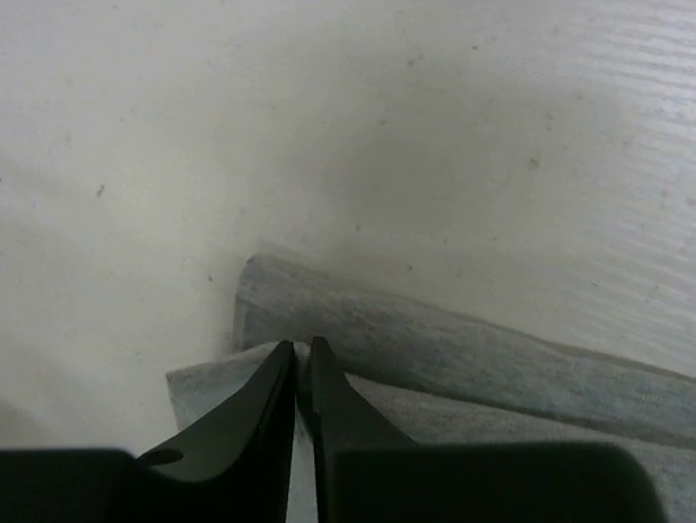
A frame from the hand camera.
distance from camera to point (x=166, y=416), in centimetres? Tell me briefly.
Answer:
The distance between the lens and point (x=166, y=416) is 20.7 centimeters.
distance point (x=401, y=352) and point (x=254, y=338)
Measure in centimetres. Tell me briefly.
Answer:
Between point (x=401, y=352) and point (x=254, y=338), the distance is 5.1 centimeters.
Compare the depth of point (x=401, y=352) and point (x=141, y=304); which is closer to the camera? Tell me briefly.
Answer:
Between point (x=401, y=352) and point (x=141, y=304), the lens is nearest to point (x=401, y=352).
In this picture, how far from the camera is point (x=586, y=199), in centimetres? Tell me briefly.
Answer:
From the viewpoint of this photo, point (x=586, y=199) is 13.7 centimeters away.
how far away is point (x=611, y=381) from the camera in this shot
Measure in centimetres. Tell me briefly.
Answer:
Relative to the camera, point (x=611, y=381) sits at a depth of 13.6 centimeters.
Need depth of point (x=449, y=232) from the camera. Measure in centimetres. Tell me briefly.
Answer:
The distance between the lens and point (x=449, y=232) is 15.1 centimeters.
Looking at this photo, what's the depth of point (x=254, y=338), in centimetres? Tell me briefly.
Answer:
Point (x=254, y=338) appears at a camera distance of 17.6 centimeters.
